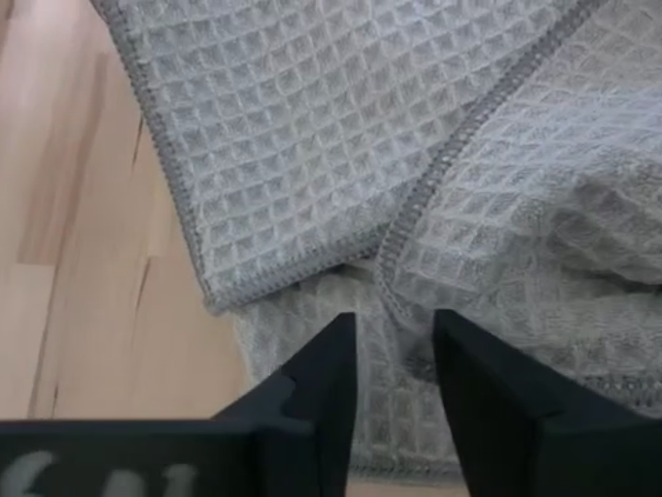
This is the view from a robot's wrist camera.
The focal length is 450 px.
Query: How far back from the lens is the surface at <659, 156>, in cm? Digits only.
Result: 8.1
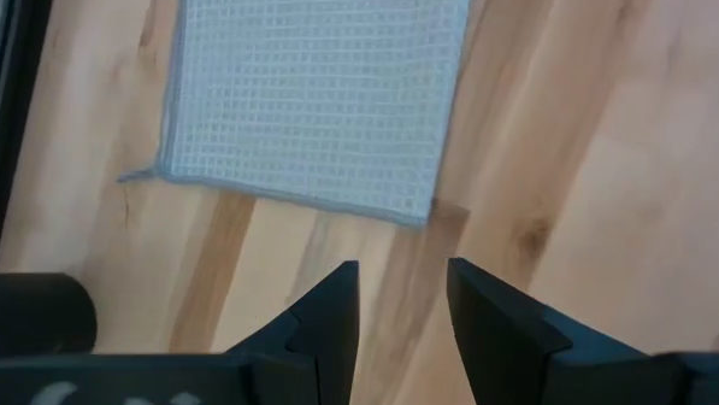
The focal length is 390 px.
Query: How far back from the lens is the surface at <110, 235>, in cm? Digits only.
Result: 30.0
